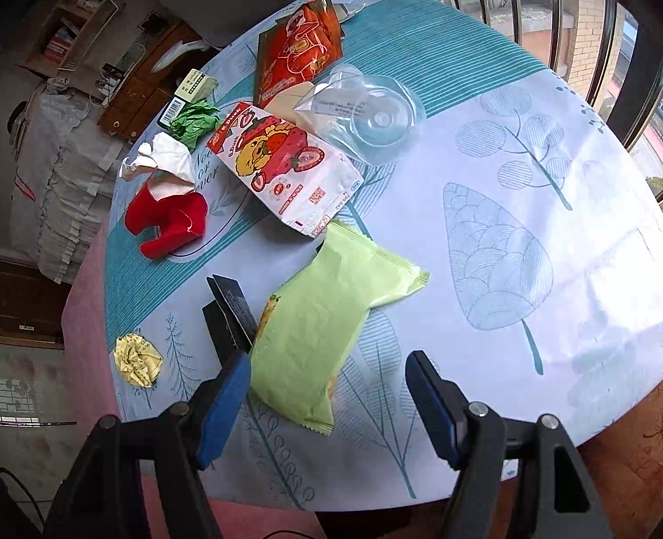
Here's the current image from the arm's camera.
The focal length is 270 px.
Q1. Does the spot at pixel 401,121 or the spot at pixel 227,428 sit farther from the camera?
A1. the spot at pixel 401,121

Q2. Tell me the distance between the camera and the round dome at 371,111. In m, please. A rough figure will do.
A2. 0.12 m

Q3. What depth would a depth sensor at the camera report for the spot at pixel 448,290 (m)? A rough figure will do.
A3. 0.14 m

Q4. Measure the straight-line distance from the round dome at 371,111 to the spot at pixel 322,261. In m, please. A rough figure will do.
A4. 0.09 m

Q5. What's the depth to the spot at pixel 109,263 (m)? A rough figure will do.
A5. 0.37 m

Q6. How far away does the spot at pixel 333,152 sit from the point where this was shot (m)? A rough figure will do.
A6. 0.14 m

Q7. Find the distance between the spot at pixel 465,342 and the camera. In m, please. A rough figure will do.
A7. 0.13 m

